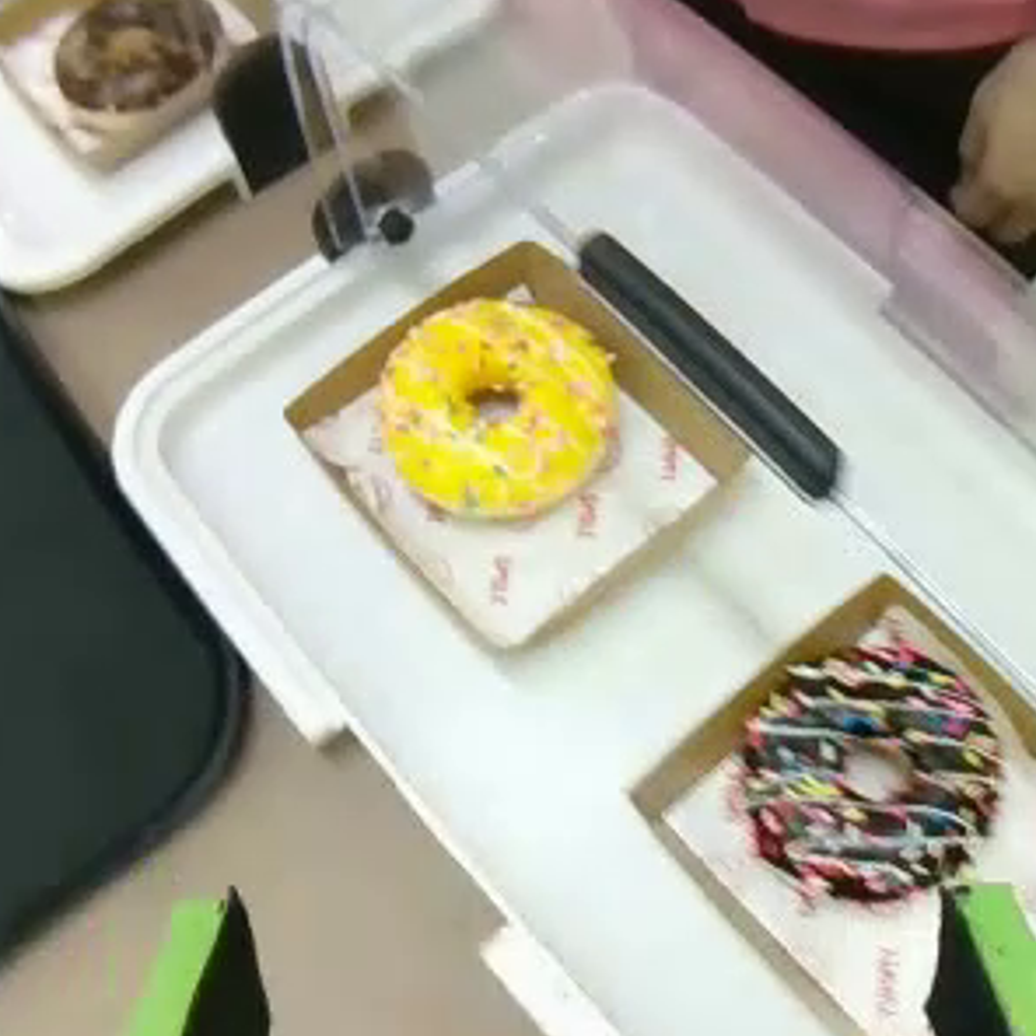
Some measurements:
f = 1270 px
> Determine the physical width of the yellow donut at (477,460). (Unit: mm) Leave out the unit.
90
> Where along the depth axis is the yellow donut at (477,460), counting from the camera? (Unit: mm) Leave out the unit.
477
